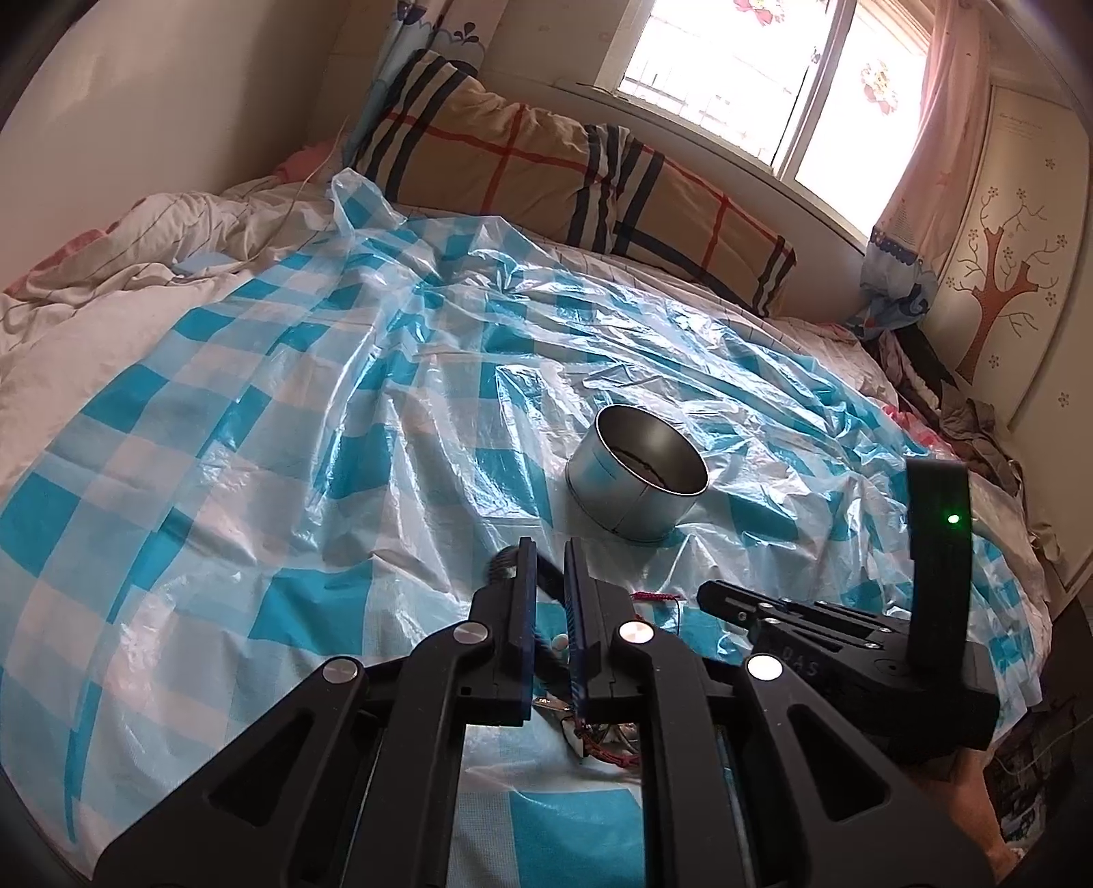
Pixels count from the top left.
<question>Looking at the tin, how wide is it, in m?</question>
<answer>0.088 m</answer>
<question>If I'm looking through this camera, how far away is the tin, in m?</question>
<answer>0.272 m</answer>
